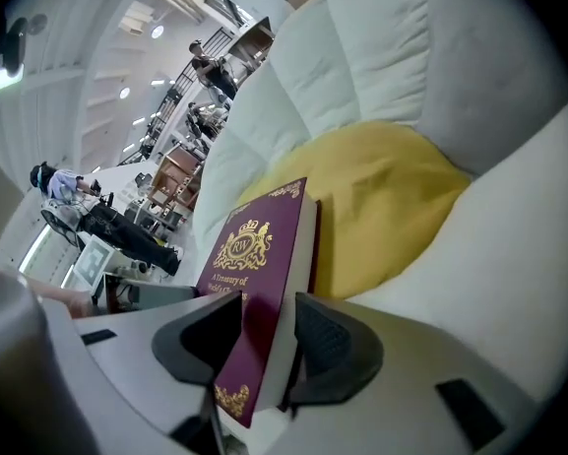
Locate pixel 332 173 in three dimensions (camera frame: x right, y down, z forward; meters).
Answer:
(0.070, -0.076, 0.203)

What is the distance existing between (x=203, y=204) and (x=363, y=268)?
42.8 cm

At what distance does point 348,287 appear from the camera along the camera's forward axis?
0.121 m

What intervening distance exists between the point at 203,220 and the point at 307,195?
0.344m

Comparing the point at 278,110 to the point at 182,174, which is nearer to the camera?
the point at 278,110

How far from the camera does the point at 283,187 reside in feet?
0.516

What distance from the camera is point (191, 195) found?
2.033 m

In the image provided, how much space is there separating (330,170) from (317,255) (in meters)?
0.130

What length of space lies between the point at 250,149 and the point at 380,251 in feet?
1.398

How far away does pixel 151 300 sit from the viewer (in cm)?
12.8

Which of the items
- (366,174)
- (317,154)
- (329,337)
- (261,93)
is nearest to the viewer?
(329,337)

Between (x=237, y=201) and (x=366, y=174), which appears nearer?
(x=366, y=174)

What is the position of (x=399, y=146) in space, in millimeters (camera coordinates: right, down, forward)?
(150, -101, 152)

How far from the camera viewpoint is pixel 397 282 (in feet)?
0.325

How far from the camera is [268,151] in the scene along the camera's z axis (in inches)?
15.31

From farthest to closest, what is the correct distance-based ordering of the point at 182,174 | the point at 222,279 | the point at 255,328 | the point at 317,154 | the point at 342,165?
the point at 182,174 → the point at 317,154 → the point at 342,165 → the point at 222,279 → the point at 255,328

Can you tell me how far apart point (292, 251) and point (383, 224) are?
3.42 inches

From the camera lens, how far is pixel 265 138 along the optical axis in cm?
37.8

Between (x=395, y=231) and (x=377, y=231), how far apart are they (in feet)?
0.051

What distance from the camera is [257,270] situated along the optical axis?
120 mm

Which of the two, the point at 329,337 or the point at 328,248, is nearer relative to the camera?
the point at 329,337

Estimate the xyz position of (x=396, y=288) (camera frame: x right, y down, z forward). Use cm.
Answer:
(8.6, 4.6, 9.7)

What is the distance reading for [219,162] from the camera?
0.409 metres
